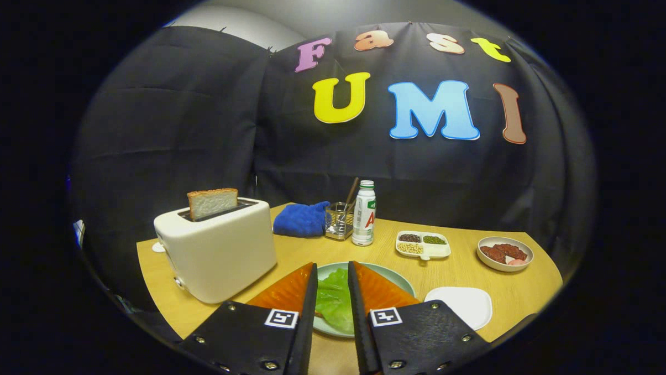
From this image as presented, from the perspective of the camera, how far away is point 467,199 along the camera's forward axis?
0.56 meters

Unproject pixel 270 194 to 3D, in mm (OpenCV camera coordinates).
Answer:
(-371, 49, 1032)

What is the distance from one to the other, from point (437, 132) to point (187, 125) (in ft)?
3.84

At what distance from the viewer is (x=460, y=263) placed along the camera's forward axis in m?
0.34

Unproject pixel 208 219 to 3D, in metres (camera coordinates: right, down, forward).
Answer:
(-0.186, 0.053, 0.220)

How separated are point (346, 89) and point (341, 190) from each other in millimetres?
559

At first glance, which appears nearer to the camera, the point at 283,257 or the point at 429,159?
the point at 283,257

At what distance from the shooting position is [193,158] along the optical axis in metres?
0.74

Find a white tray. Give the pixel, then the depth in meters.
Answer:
(462, 305), 0.196 meters

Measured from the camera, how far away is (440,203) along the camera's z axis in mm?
611

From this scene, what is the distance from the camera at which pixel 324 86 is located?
31.46 inches

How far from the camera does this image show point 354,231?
0.50 m

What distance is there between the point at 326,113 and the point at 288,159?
0.34 metres

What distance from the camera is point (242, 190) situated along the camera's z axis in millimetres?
1047

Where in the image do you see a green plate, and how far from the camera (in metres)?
(398, 280), 0.274 metres

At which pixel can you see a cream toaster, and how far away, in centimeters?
[219,249], 21.5 centimeters

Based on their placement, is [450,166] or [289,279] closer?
[289,279]

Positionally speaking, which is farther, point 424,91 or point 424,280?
point 424,91

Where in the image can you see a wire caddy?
(339,220)

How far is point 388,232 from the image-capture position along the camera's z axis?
586 millimetres

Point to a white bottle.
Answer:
[364,213]

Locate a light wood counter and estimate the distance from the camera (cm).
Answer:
(285, 252), 43.6 cm

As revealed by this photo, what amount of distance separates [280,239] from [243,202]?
0.23 meters
